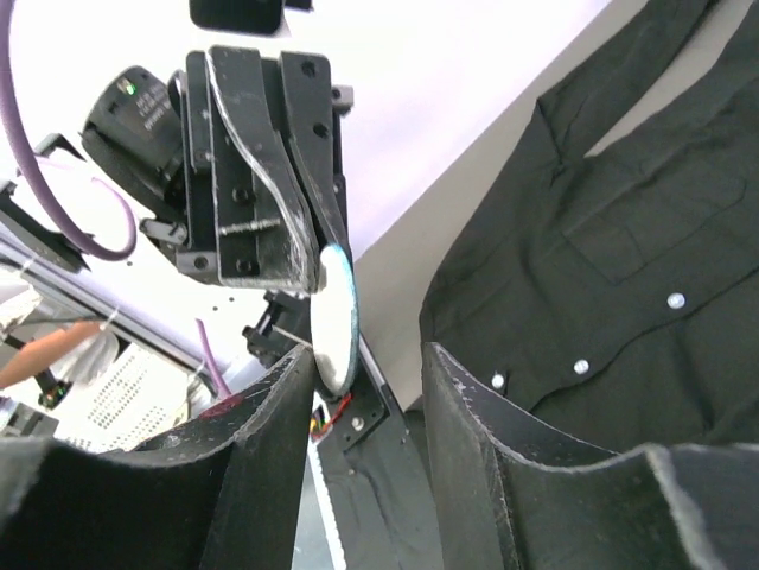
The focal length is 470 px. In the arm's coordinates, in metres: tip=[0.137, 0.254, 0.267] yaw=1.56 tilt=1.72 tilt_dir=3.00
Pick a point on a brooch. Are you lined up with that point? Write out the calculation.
Brooch: pixel (335, 314)
Spot straight below the gripper: (367, 352)
Offset right in the image ≈ 0.008 m (measured in the arm's xy plane; from this camera angle, the point appears left of the landing spot)
Offset up in the image ≈ -0.007 m (measured in the arm's xy plane; from this camera angle, the point appears above the landing spot)
Image right, in the arm's axes = (cos(yaw), sin(yaw)) = (cos(1.56), sin(1.56)) = (0.011, 1.000)
Image up, in the arm's axes = (-sin(yaw), cos(yaw)) = (-1.000, 0.011)
Move = offset right × image right + offset up × image up = 0.008 × (0.011, 1.000) + (-0.007) × (-1.000, 0.011) = (0.007, 0.008) m
Target = tip + move = (0.137, 0.254) + (0.007, 0.008) = (0.144, 0.262) m
Distance to move = √(0.007² + 0.008²) = 0.011 m
Lined up (within 0.02 m)? 0.011 < 0.02, so yes
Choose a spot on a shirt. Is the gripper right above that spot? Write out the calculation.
Shirt: pixel (629, 239)
Spot straight below the gripper: (367, 352)
Offset right in the image ≈ 0.106 m
Offset up in the image ≈ 0.255 m
Image right, in the arm's axes = (cos(yaw), sin(yaw)) = (cos(1.56), sin(1.56)) = (0.011, 1.000)
Image up, in the arm's axes = (-sin(yaw), cos(yaw)) = (-1.000, 0.011)
Move = offset right × image right + offset up × image up = 0.106 × (0.011, 1.000) + 0.255 × (-1.000, 0.011) = (-0.254, 0.109) m
Target = tip + move = (0.137, 0.254) + (-0.254, 0.109) = (-0.117, 0.363) m
Distance to move = √((-0.254)² + 0.109²) = 0.276 m
Lined up (within 0.02 m)? 0.276 ≥ 0.02, so no
